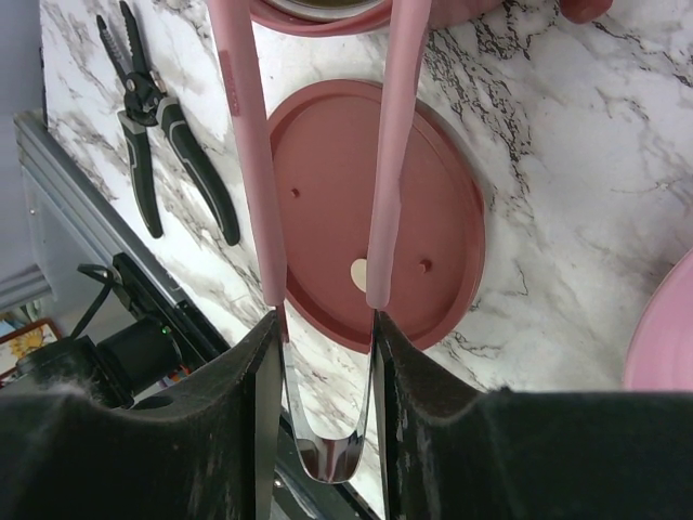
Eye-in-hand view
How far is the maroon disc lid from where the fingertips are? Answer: roughly 110 millimeters
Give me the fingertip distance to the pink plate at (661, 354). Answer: roughly 122 millimeters
